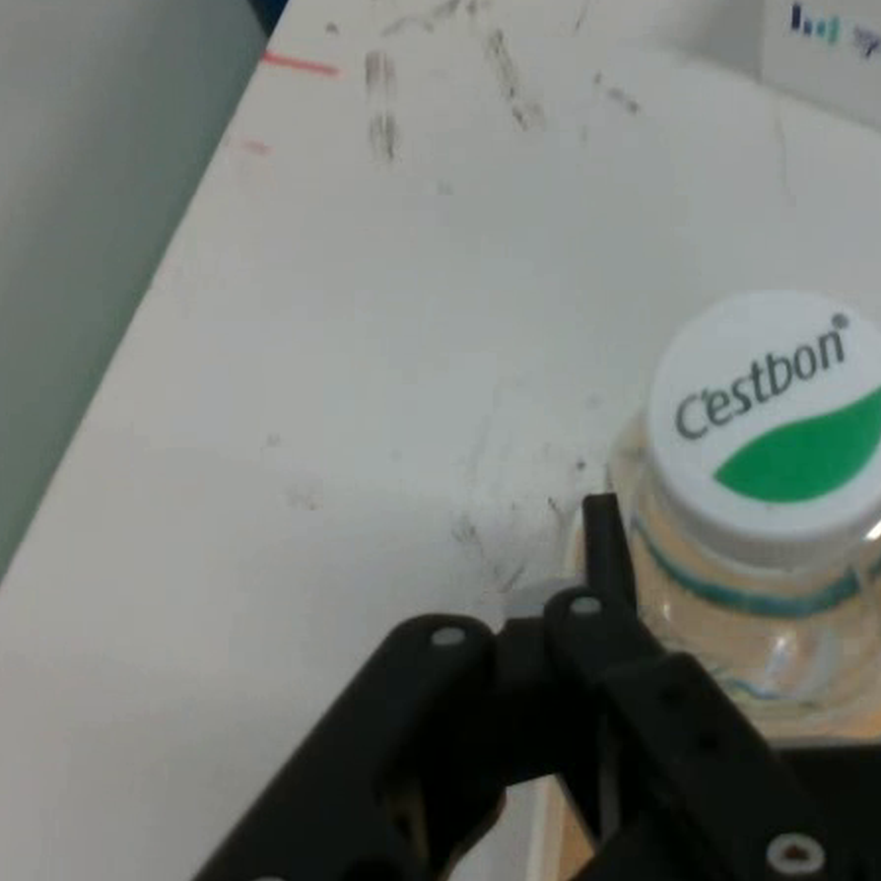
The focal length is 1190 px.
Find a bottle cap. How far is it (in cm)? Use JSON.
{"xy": [779, 410], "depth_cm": 15.5}
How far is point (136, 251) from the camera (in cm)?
64.7
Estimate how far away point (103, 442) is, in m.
0.419
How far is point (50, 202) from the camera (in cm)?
57.3
